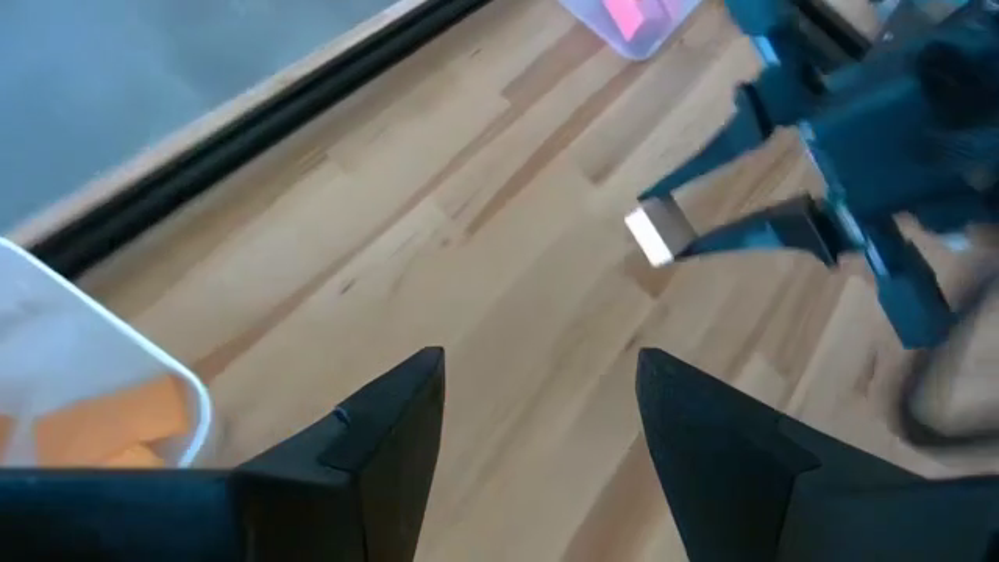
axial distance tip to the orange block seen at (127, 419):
4.8 inches
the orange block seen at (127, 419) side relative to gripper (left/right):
left
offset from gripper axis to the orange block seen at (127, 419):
left 8.1 inches, then down 3.8 inches
